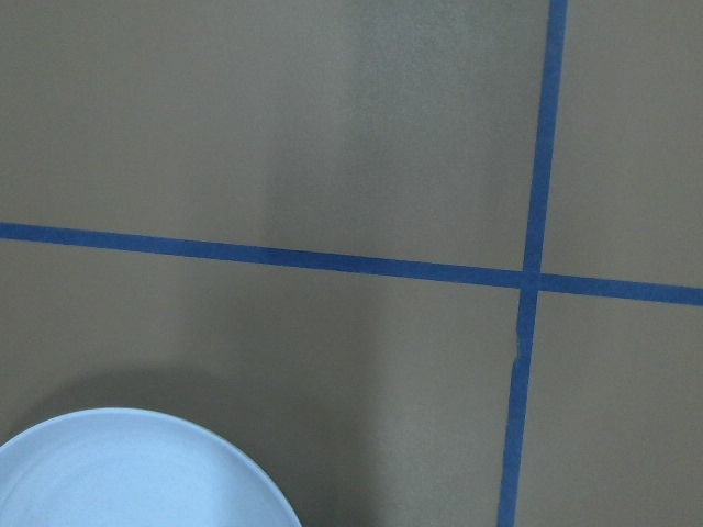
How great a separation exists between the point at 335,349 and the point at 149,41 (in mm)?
214

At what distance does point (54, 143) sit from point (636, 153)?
0.339 meters

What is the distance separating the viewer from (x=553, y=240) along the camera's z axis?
11.23 inches

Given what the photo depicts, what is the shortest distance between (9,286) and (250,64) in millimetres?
199

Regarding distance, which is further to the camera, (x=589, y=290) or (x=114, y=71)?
(x=114, y=71)

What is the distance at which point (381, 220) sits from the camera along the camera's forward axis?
292 mm

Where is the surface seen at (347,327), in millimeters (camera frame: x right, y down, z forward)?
(-3, 38, 294)

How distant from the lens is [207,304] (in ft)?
0.985

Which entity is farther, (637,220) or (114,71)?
(114,71)

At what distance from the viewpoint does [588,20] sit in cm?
28.3

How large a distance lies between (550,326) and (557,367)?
23mm

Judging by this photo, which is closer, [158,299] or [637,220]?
[637,220]

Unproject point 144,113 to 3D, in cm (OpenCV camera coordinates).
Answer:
(-12.4, -8.8, 30.3)

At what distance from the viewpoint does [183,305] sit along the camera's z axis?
0.301 metres

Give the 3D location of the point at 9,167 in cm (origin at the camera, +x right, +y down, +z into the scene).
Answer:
(-21.0, -5.8, 30.9)

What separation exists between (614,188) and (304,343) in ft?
0.641

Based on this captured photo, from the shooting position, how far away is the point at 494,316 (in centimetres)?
28.8

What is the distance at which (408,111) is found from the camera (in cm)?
29.1

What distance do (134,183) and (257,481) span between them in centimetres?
18.6

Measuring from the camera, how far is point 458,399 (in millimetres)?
289

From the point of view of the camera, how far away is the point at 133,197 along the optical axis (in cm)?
30.3
